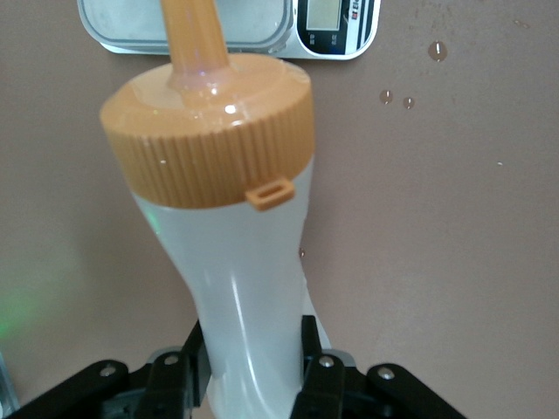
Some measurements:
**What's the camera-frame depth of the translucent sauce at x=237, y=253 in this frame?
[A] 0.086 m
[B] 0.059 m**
[A]

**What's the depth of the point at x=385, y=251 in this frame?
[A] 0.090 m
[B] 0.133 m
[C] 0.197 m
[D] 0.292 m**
[D]

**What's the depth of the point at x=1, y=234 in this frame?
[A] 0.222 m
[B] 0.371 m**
[B]

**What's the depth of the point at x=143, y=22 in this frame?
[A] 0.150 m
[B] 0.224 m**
[B]

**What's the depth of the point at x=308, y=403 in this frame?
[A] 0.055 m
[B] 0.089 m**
[B]

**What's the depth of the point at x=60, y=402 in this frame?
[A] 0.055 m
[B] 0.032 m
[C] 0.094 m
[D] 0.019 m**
[C]

